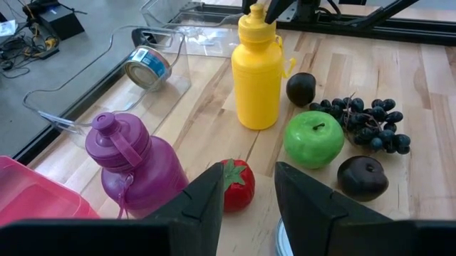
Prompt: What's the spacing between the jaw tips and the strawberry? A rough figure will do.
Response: 17 centimetres

